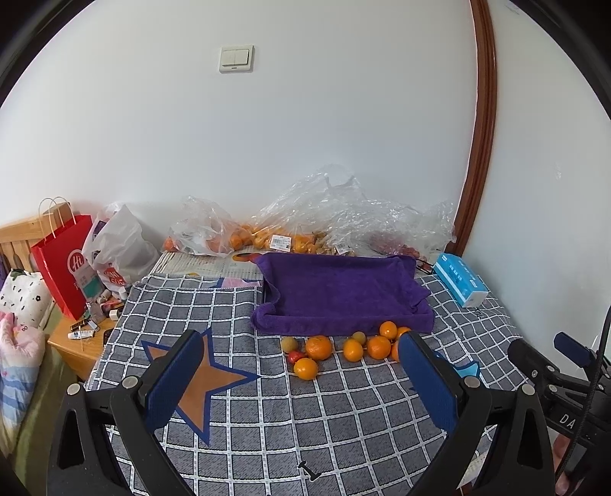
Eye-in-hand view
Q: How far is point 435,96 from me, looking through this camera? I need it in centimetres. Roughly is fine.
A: 49
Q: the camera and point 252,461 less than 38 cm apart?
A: Yes
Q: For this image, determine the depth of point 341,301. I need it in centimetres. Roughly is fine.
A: 46
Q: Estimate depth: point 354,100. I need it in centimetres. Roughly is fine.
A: 51
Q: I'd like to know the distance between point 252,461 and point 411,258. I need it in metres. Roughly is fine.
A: 0.56
